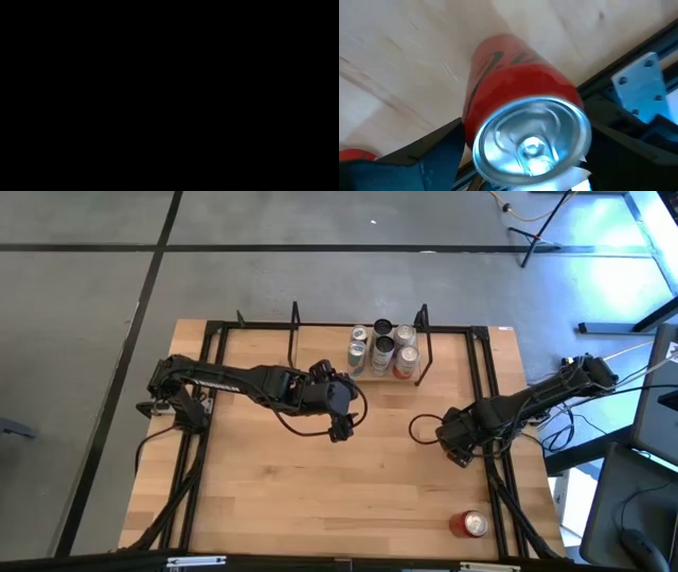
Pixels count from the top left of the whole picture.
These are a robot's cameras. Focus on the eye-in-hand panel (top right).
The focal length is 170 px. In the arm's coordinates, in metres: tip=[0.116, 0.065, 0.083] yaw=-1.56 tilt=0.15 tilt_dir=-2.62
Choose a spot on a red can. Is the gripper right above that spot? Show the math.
Red can: at (513, 79)
Going straight down, the gripper lands at: (525, 125)
Gap right in the picture ≈ -0.010 m
Gap up in the picture ≈ 0.038 m
Picture right, in the arm's axes = (cos(yaw), sin(yaw)) = (cos(-1.56), sin(-1.56)) = (0.011, -1.000)
Picture up, in the arm's axes = (-sin(yaw), cos(yaw)) = (1.000, 0.011)
Move = gap right × picture right + gap up × picture up = -0.010 × (0.011, -1.000) + 0.038 × (1.000, 0.011) = (0.038, 0.010) m
Target = tip + move = (0.116, 0.065) + (0.038, 0.010) = (0.154, 0.075) m
Distance to move = √(0.038² + 0.010²) = 0.039 m
Lined up (within 0.02 m)? 0.039 ≥ 0.02, so no
